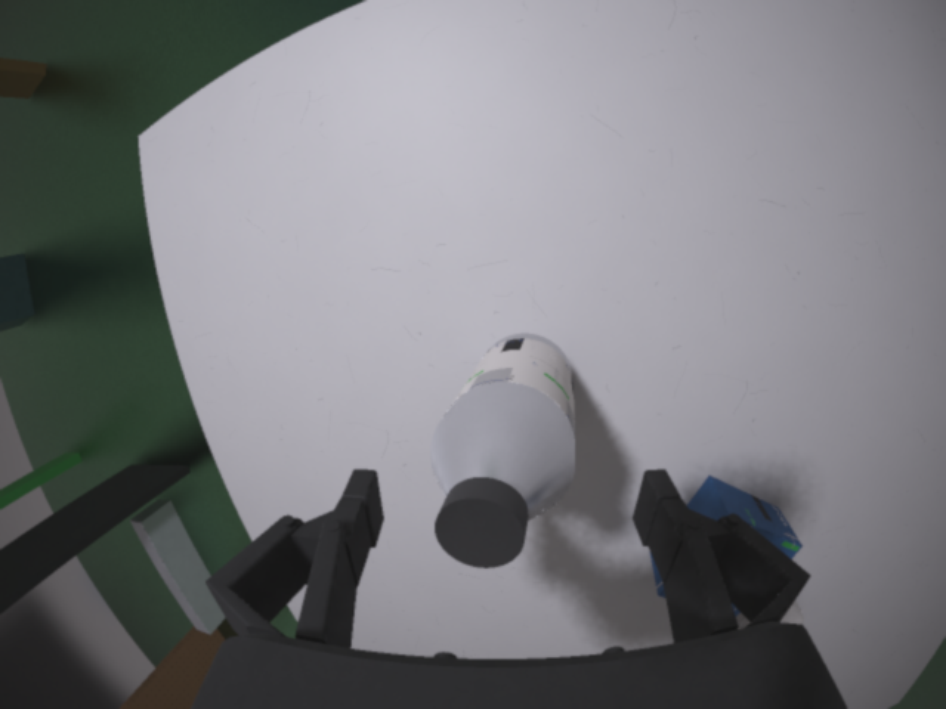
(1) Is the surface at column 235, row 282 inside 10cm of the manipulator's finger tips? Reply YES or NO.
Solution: NO
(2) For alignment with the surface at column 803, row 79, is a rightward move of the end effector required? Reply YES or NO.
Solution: YES
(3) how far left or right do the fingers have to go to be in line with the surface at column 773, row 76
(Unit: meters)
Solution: right by 0.178m
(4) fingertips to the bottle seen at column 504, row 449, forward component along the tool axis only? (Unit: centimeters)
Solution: 0.8cm
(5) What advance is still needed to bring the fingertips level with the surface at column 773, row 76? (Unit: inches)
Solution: 5.0in
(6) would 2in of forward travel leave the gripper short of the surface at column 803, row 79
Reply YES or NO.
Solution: YES
